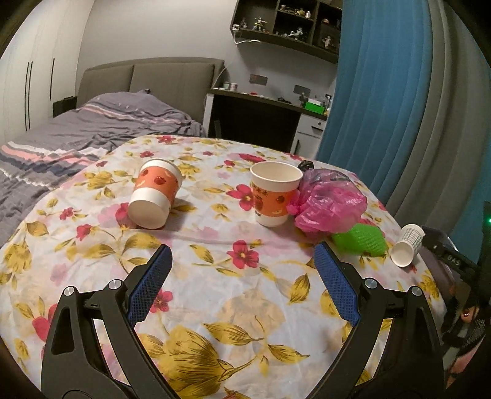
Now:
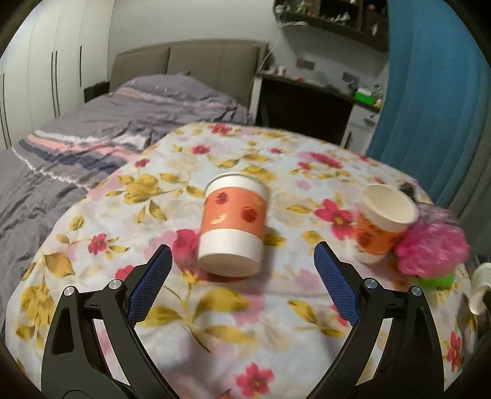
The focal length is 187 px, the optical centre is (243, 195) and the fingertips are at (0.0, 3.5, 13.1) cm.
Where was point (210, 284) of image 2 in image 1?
[136, 230]
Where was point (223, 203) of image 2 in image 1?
[144, 175]
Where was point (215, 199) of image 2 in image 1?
[141, 174]
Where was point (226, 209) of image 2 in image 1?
[146, 177]
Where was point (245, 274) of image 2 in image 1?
[159, 225]
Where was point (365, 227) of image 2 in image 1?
[255, 192]
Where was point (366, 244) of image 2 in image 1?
[260, 207]
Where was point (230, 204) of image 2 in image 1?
[148, 175]
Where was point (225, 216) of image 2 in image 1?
[144, 182]
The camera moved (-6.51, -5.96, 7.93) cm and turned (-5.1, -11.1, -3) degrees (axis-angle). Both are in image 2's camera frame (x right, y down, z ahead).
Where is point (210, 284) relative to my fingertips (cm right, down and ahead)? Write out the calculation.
Match in image 1: (136, 230)
Lens distortion: significant, but it mostly cancels in the depth
Without the rotation = (136, 230) rotated by (5.1, 11.1, 3) degrees = (180, 207)
Parallax in y = 207 − 284 = -77 px
Pixels from centre = 207 − 195 = 12 px
Depth = (focal length × move down − pixels from centre × move ahead) ÷ parallax = (187 × (-5.96) − 12 × 7.93) ÷ (-77) = (-1114.52 − 95.16) ÷ (-77) = -1209.68 ÷ (-77) = 15.7 cm
Right of the camera ≈ -3.0 cm
Down from the camera ≈ 8.1 cm
Offset = (right, down, depth) − fingertips = (-3.0, 8.1, 15.7) − (0.0, 3.5, 13.1) = (-3.0, 4.6, 2.6) cm
Would the fingertips close on that exact spot? no
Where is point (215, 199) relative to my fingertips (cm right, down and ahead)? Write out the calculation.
Match in image 1: (141, 174)
Lens distortion: too large to triangulate
Depth ≈ 16.5 cm
Right of the camera = (x − centre x) × depth ÷ focal length = (215 − 243) × 16.5 ÷ 187 = -2.5 cm
Down from the camera = (y − centre y) × depth ÷ focal length = (199 − 195) × 16.5 ÷ 187 = 0.4 cm
Offset = (right, down, depth) − fingertips = (-2.5, 0.4, 16.5) − (0.0, 3.5, 13.1) = (-2.5, -3.1, 3.4) cm
Would the fingertips close on that exact spot? no
